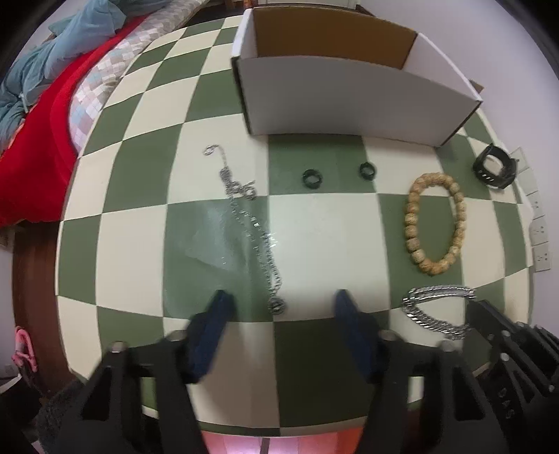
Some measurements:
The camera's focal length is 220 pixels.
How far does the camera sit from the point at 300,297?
12.8 centimeters
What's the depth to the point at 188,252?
13.5 centimeters
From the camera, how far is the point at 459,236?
12.8 centimeters
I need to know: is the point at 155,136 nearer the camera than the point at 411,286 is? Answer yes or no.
No
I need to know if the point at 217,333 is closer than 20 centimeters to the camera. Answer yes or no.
Yes
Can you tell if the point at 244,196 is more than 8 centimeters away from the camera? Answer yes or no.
Yes
